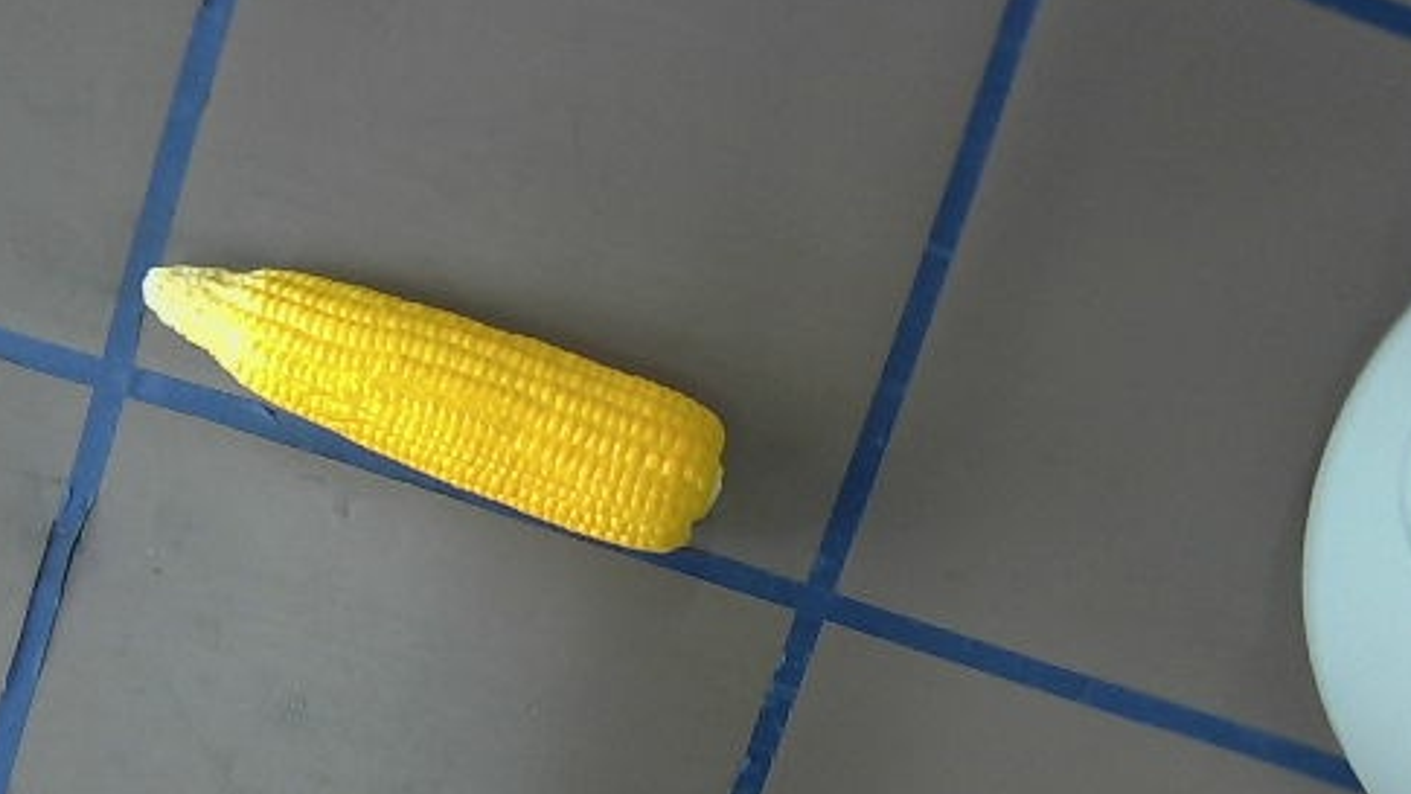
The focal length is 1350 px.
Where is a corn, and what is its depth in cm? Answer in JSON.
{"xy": [530, 426], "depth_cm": 39.6}
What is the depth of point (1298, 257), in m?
0.441
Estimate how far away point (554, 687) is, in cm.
45.2
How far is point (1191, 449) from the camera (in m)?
0.448
